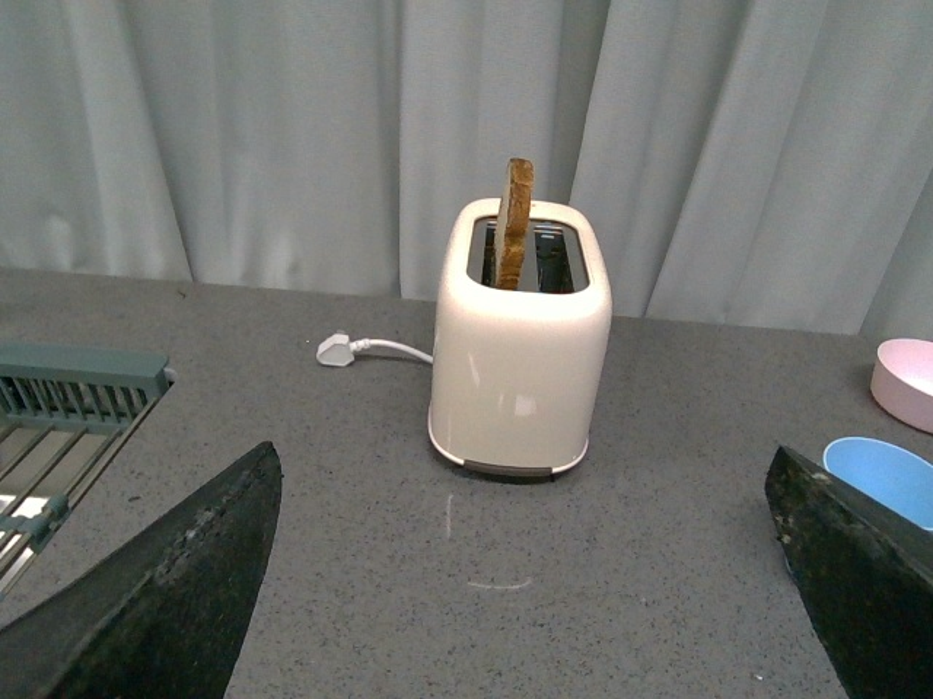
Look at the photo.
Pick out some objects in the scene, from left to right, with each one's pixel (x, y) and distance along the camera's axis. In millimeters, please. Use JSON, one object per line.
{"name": "gray dish rack", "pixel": [66, 412], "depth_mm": 594}
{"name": "white power plug", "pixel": [337, 350], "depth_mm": 581}
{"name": "bread slice", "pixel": [513, 211], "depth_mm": 379}
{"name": "cream toaster", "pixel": [516, 374], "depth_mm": 408}
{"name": "blue bowl", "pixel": [897, 478], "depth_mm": 397}
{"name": "pink bowl", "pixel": [901, 383], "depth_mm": 560}

